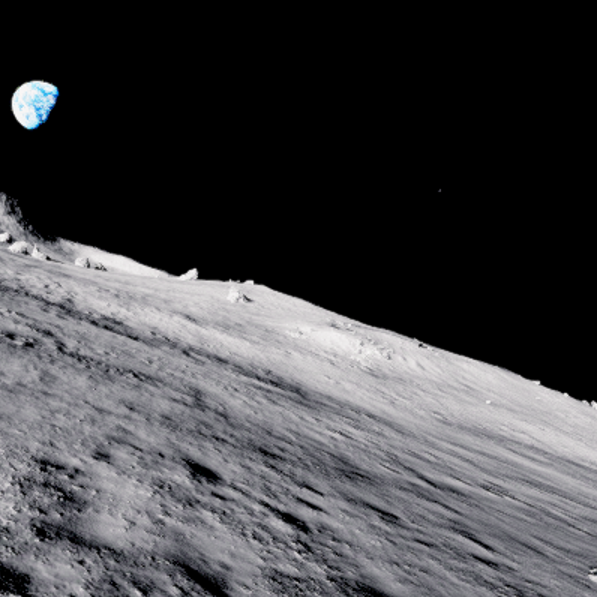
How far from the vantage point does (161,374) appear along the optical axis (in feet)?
62.8

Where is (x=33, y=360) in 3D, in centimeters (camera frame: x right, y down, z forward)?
(-782, 198, 1452)

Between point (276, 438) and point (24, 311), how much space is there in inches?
676

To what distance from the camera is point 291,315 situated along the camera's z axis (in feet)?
230

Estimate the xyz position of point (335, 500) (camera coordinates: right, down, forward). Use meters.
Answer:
(0.81, 4.45, 9.91)

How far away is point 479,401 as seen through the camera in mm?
49334

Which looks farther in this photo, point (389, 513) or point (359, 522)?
point (389, 513)

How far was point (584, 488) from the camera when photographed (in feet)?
84.5

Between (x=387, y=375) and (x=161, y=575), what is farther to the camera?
(x=387, y=375)

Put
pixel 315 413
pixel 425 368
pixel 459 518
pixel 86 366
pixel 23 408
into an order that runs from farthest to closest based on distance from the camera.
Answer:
pixel 425 368, pixel 315 413, pixel 86 366, pixel 459 518, pixel 23 408

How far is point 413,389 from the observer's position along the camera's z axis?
151ft

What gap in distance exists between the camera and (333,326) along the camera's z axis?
202ft

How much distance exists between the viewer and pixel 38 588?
435 centimetres

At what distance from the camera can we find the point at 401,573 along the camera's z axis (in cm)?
710

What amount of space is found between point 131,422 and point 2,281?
31.5 meters

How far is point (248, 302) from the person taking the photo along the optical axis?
77923mm

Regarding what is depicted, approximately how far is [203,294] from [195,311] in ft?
70.7

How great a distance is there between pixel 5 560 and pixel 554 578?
992cm

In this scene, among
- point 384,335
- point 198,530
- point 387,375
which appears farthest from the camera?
point 384,335

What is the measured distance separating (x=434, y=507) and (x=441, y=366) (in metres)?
50.5

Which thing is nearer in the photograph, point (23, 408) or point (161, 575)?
point (161, 575)

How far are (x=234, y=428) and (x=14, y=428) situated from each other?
6375 millimetres

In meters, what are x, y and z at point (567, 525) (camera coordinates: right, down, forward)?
(9.04, 7.65, 14.68)
